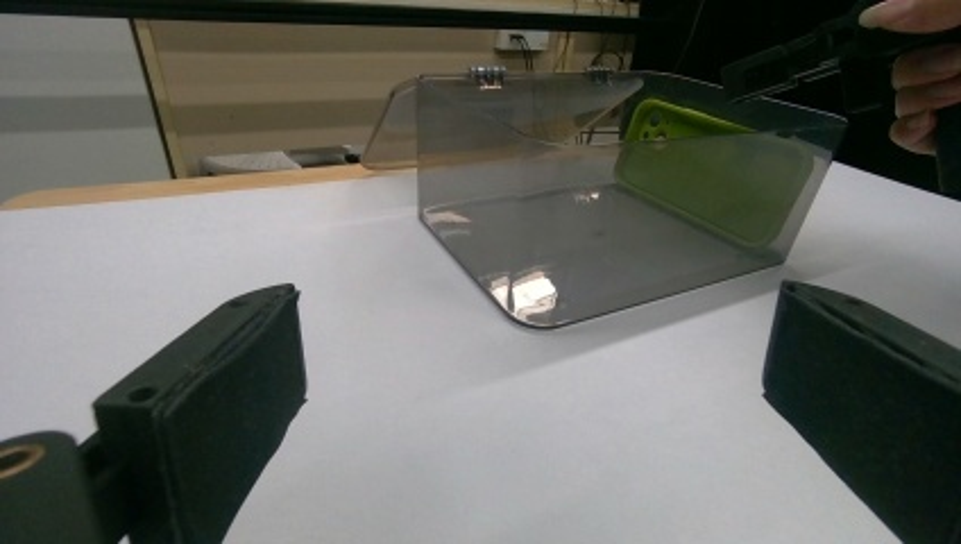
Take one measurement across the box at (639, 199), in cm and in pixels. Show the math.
Real size: about 25.6 cm
Edge pixels: (417, 195), (809, 203)
Size in pixels = sqrt((809 - 417)^2 + (203 - 195)^2) = 392 px
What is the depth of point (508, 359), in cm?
23.6
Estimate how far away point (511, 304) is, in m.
0.26
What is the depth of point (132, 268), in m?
0.28
